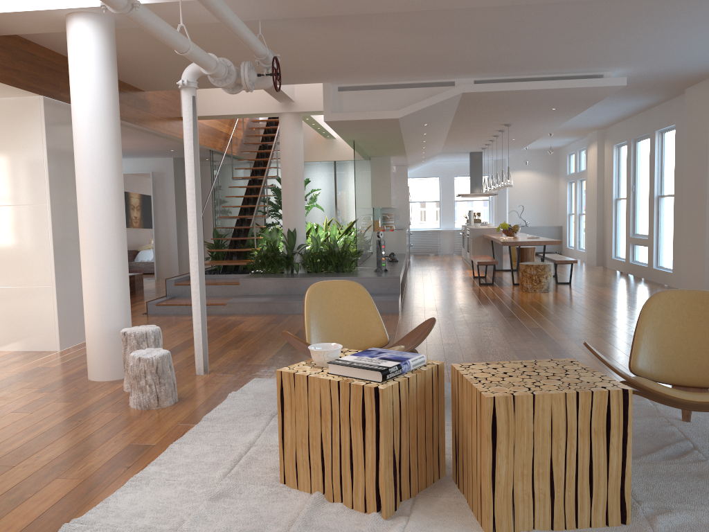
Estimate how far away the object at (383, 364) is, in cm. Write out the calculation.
Opposite edges: (328, 365), (426, 359)
True size ≈ 41.4 cm
Apparent size = √((426 - 328)² + (365 - 359)²) = 98 px
Focal length ≈ 610 px
Depth = focal length · true size / apparent size = 610 · 41.4 / 98 = 257.7 cm
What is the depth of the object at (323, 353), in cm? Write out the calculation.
Opposite edges: (308, 347), (342, 347)
True size ≈ 14.9 cm
Apparent size = 342 - 308 = 34 px
Depth = focal length · true size / apparent size = 610 · 14.9 / 34 = 267.3 cm
